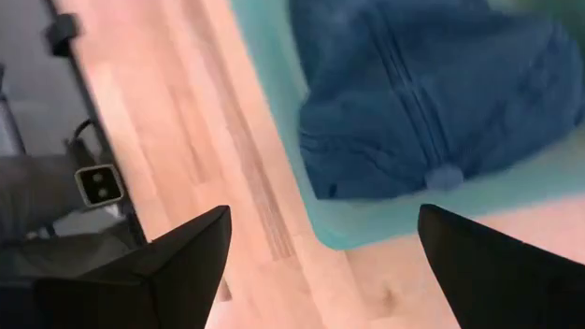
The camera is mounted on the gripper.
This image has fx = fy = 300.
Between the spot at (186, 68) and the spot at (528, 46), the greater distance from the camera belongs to the spot at (186, 68).
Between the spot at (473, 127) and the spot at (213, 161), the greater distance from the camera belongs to the spot at (213, 161).
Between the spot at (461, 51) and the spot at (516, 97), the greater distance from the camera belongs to the spot at (461, 51).
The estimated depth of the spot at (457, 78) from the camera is 14.5cm.
